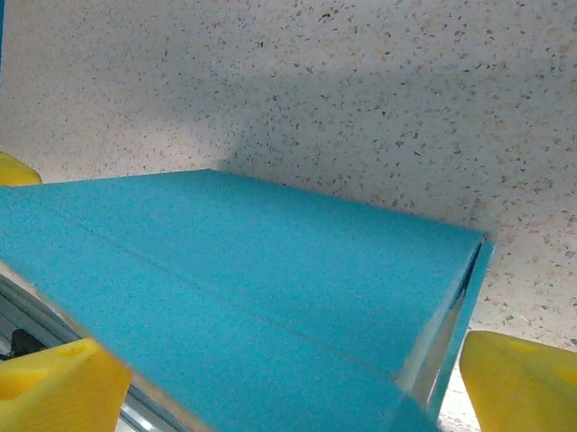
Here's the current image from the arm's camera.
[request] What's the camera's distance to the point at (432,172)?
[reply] 7.6 in.
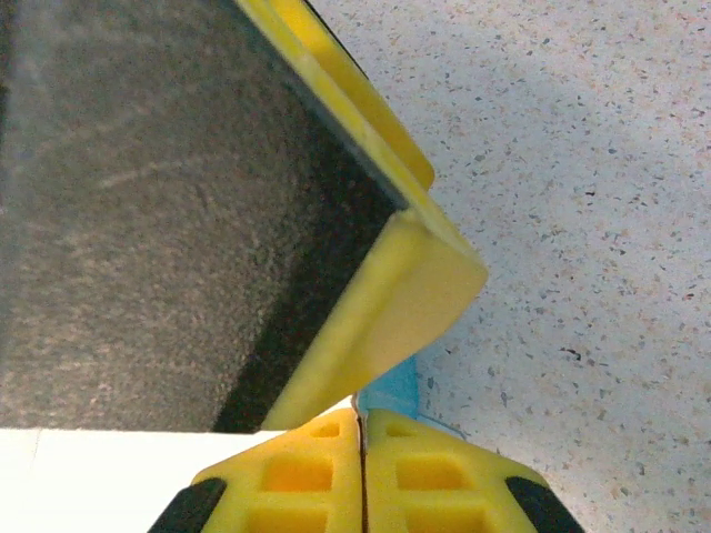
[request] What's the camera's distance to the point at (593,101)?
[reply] 8.8 in.
